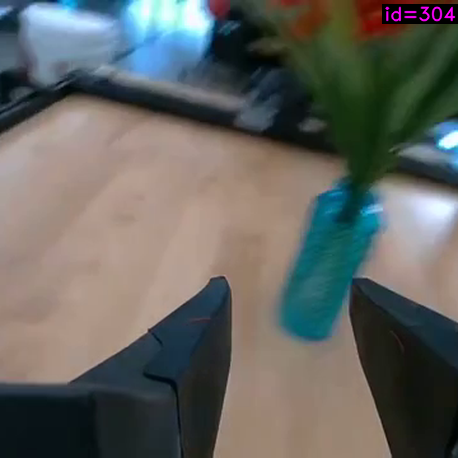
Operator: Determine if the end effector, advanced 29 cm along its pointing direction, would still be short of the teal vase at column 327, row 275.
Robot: No
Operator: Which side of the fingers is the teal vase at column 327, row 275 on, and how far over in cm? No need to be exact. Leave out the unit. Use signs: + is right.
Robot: +5
